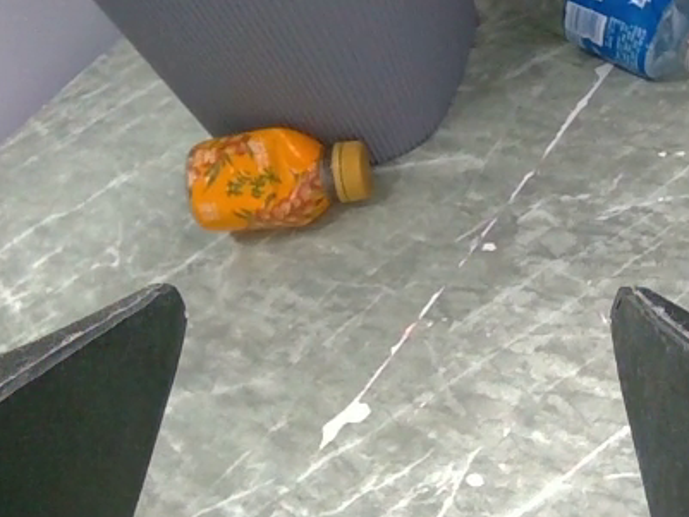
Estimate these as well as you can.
Checking: how far is point (x=258, y=260) from my camera right now in mm? Reply in plain English.

Approximately 521 millimetres.

Please determine whether point (x=212, y=495) is closer to the camera than point (x=188, y=134). Return a boolean.

true

Point (x=578, y=43) is how far from the camera in mm? Reply in plain English.

494 millimetres from the camera.

How far off is point (x=76, y=213) from whoever took this picture in mm? Reply in plain English.

The camera is 633 millimetres from point (x=76, y=213).

In terms of distance from the camera, does point (x=16, y=322) exceed point (x=603, y=474)? Return a boolean.

true

Could you work out the distance between point (x=188, y=134) and point (x=258, y=260) in mm? Reply in plain English.

Roughly 174 millimetres in a straight line.

